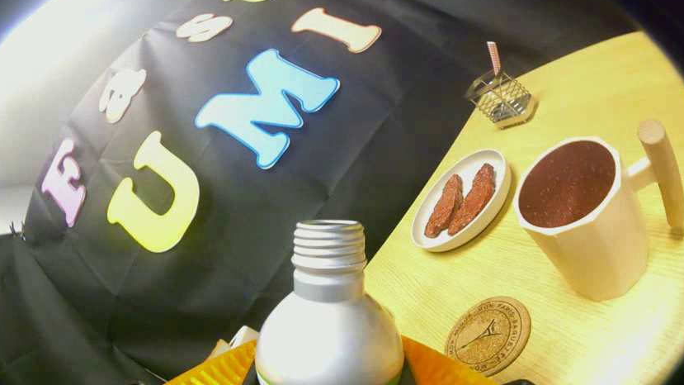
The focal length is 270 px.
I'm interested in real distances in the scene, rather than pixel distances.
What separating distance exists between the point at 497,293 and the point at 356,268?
0.201 meters

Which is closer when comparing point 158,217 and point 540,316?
point 540,316

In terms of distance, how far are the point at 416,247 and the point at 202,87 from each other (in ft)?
2.452

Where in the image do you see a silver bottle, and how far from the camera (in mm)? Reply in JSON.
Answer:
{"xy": [327, 344], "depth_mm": 80}

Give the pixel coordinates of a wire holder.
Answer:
[501, 97]

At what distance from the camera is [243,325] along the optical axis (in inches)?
23.22

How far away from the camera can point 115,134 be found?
638 mm

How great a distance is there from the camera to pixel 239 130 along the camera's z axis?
25.80 inches

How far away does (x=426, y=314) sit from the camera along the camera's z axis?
0.278 m

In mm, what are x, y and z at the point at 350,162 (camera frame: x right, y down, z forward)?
(21, -86, 667)

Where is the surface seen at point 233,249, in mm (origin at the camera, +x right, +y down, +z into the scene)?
(-268, 153, 613)

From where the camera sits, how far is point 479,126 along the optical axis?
587 mm

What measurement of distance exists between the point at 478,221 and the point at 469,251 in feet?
0.146

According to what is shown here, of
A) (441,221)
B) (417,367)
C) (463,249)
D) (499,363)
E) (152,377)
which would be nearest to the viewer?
(417,367)

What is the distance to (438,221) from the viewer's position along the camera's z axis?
1.271 ft

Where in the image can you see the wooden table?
(586, 352)

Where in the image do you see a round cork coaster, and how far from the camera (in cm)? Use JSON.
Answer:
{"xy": [488, 335], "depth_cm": 17.7}

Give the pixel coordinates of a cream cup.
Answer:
(591, 216)

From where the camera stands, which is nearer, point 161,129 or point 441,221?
point 441,221

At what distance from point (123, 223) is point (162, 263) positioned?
196 millimetres

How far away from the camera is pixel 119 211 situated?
1.964 feet

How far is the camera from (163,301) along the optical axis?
0.575 metres

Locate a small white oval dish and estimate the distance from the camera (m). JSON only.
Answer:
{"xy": [471, 168], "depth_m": 0.436}
